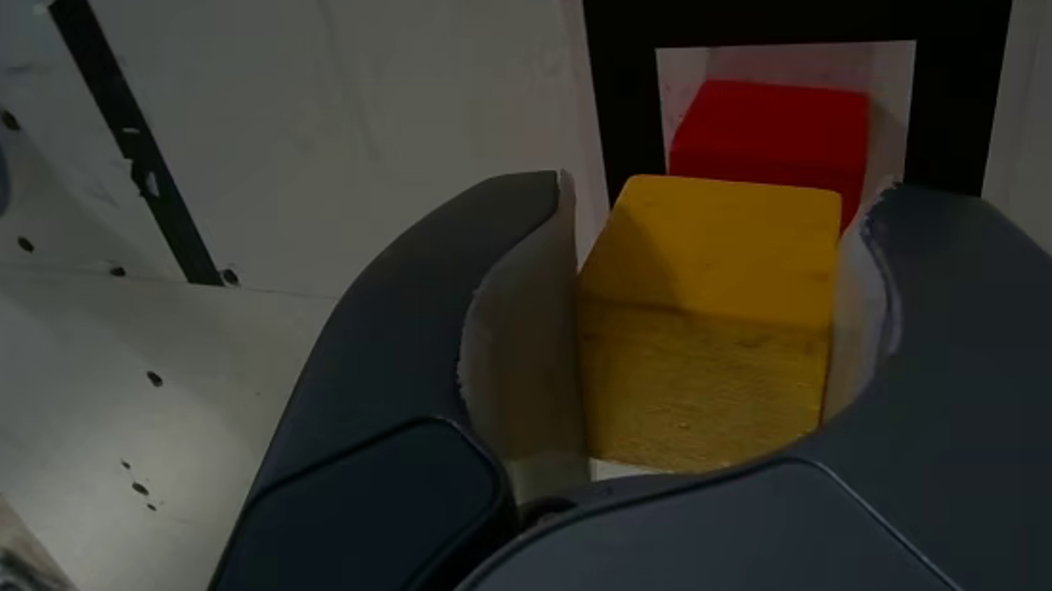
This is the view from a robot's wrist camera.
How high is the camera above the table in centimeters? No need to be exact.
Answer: 18 cm
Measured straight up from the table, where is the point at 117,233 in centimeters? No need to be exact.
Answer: 0 cm
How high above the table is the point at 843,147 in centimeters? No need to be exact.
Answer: 3 cm
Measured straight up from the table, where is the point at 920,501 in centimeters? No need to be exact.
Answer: 14 cm
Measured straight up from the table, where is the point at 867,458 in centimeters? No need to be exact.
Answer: 14 cm
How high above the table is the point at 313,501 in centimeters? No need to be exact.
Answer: 15 cm
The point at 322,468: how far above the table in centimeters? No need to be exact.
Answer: 15 cm
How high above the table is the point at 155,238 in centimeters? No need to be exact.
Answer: 0 cm
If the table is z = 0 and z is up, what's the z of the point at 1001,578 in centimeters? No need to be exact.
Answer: 14 cm
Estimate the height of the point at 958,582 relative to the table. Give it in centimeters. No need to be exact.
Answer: 15 cm
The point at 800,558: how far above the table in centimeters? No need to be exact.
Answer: 15 cm
